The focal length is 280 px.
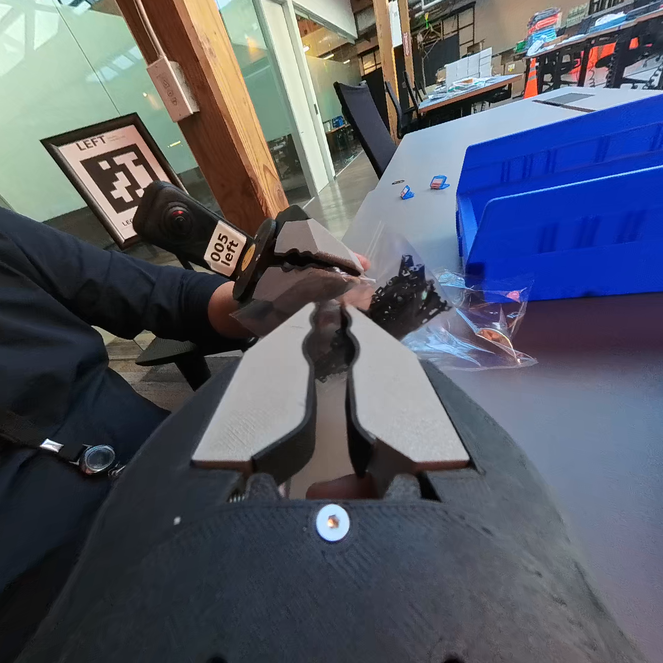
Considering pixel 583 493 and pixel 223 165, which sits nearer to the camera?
pixel 583 493

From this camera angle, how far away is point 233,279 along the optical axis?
0.851 ft

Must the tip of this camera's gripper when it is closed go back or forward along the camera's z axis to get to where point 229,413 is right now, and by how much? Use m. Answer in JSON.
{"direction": "back", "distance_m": 0.077}

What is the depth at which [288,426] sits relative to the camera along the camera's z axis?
7.1cm

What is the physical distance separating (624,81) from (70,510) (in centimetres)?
593.1

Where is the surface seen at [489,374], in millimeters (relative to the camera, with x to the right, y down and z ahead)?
(119, 32, 209)

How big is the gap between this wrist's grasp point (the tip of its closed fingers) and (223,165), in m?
0.923

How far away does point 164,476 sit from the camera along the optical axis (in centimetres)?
6.0

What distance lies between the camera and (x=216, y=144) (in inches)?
32.43

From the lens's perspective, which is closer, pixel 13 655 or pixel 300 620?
pixel 300 620

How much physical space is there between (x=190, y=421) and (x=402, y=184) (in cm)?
78.5

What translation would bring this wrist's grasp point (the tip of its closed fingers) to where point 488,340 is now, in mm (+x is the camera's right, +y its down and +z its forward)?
(130, 22, 76)

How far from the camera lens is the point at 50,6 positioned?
1546 millimetres

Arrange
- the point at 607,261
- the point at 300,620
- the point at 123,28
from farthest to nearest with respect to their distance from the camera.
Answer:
the point at 123,28, the point at 607,261, the point at 300,620

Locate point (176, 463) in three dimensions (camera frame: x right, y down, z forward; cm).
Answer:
(-3.5, 3.0, 6.3)

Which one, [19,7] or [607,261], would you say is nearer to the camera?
[607,261]

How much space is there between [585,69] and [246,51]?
4.606 meters

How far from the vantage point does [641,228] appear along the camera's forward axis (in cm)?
19.1

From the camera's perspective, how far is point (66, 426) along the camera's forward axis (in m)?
0.286

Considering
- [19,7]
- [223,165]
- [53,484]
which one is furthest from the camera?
[19,7]

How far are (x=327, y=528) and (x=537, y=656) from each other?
0.106ft

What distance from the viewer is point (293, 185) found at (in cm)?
450.0

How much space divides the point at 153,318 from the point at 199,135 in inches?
27.93

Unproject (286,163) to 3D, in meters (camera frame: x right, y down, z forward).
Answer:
(-0.679, -2.538, 4.194)

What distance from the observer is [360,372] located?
90 mm

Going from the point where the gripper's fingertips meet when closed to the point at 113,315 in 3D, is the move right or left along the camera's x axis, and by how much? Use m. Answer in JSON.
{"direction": "left", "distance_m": 0.294}

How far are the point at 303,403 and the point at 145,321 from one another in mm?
414
